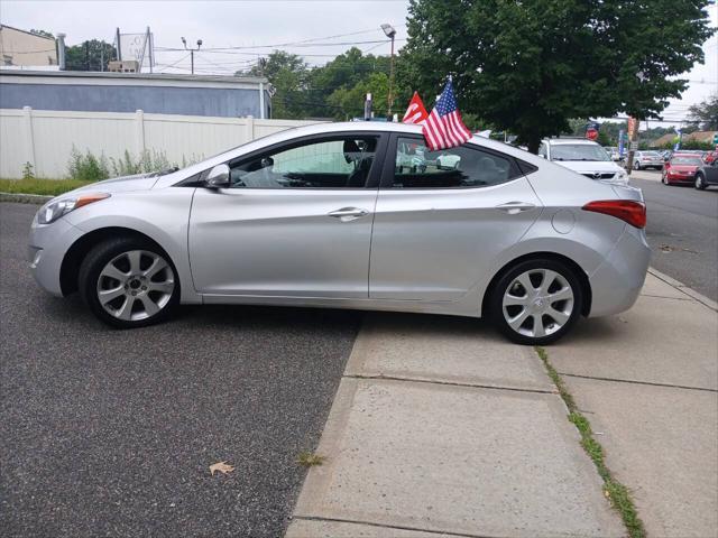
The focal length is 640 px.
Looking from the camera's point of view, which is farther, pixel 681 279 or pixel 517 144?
pixel 517 144

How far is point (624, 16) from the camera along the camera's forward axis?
1263cm

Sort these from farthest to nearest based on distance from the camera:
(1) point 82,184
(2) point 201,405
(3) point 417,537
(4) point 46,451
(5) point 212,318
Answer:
(1) point 82,184 > (5) point 212,318 > (2) point 201,405 > (4) point 46,451 > (3) point 417,537

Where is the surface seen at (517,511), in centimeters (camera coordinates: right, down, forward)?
(70, 107, 283)

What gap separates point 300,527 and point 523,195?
3.07 m

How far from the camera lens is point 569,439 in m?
3.50

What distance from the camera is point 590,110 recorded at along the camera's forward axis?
13.2 metres

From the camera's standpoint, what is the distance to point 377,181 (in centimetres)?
482

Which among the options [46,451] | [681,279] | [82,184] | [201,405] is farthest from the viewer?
[82,184]

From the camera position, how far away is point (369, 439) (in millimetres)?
3383

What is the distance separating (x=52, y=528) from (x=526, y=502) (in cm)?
201

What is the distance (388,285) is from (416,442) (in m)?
1.66

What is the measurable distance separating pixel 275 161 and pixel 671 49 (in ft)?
36.7

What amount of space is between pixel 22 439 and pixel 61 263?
6.39 feet

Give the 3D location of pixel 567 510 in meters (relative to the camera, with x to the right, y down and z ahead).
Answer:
(0.93, 1.08, 2.86)

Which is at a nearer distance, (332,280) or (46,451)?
(46,451)

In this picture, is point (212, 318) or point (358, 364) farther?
point (212, 318)

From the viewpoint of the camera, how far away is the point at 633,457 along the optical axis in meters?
3.38

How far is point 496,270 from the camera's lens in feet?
15.8

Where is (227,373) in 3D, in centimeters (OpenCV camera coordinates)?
(-86, 68, 417)

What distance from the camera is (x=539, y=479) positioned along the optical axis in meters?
3.10

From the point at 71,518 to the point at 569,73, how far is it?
496 inches

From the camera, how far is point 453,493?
2.94m
